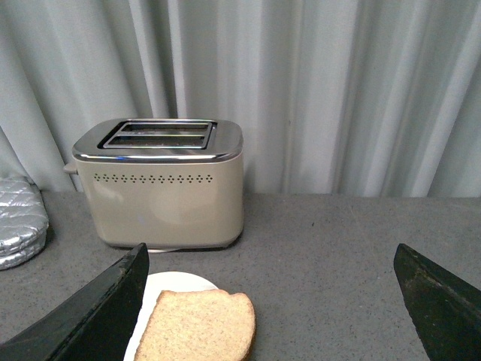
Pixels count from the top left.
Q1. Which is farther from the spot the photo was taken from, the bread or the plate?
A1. plate

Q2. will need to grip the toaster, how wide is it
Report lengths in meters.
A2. 0.239

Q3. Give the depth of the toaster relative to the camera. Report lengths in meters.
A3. 0.422

